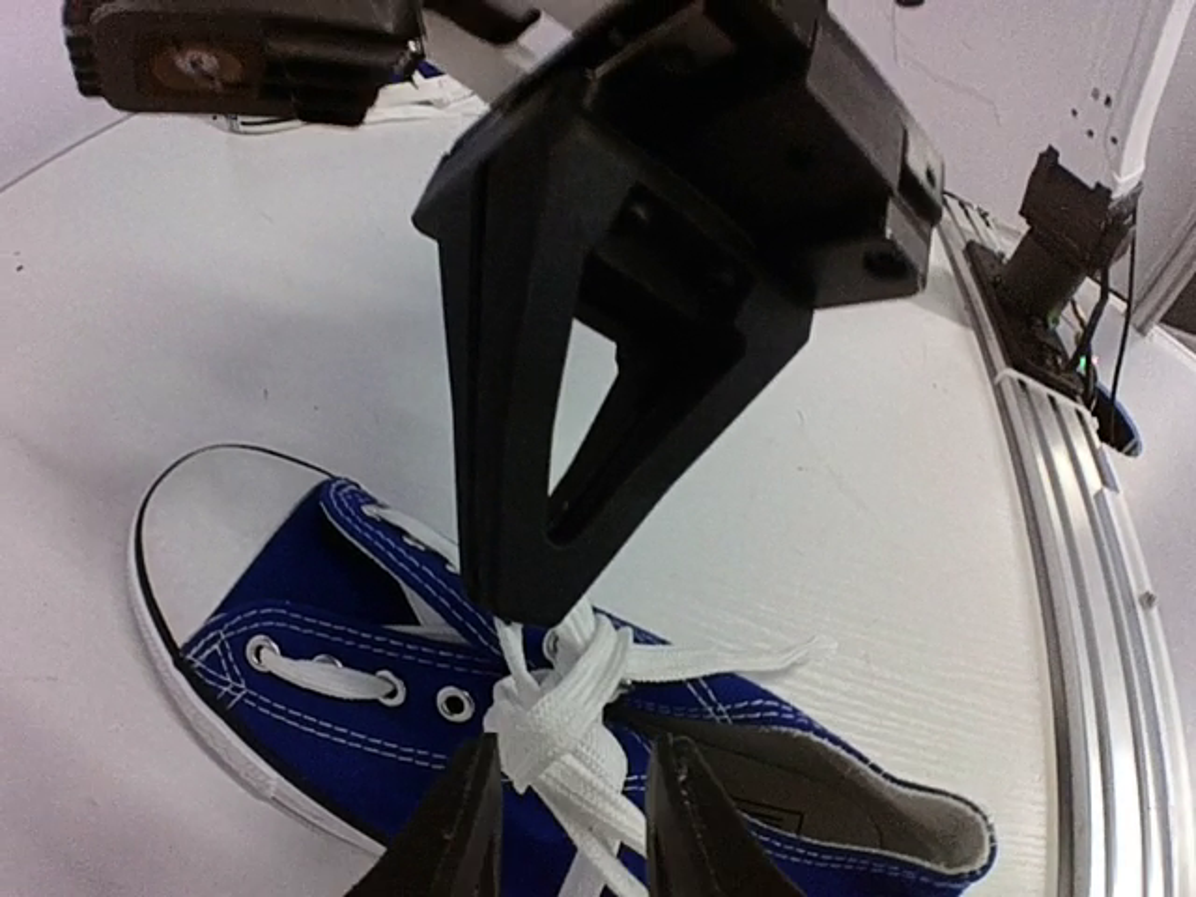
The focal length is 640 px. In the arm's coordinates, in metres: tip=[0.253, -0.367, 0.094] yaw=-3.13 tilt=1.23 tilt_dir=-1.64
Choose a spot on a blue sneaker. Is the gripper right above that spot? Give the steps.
Blue sneaker: at (322, 649)
Where the gripper would land: (538, 814)
Offset right in the picture ≈ -0.057 m
Offset up in the picture ≈ 0.035 m
Picture right, in the arm's axes = (cos(yaw), sin(yaw)) = (cos(-3.13), sin(-3.13)) = (-1.000, -0.012)
Picture up, in the arm's axes = (-sin(yaw), cos(yaw)) = (0.012, -1.000)
Move = offset right × picture right + offset up × picture up = -0.057 × (-1.000, -0.012) + 0.035 × (0.012, -1.000) = (0.057, -0.034) m
Target = tip + move = (0.253, -0.367) + (0.057, -0.034) = (0.310, -0.401) m
Length of the move = √(0.057² + (-0.034)²) = 0.066 m
Lined up (within 0.02 m)? 0.066 ≥ 0.02, so no
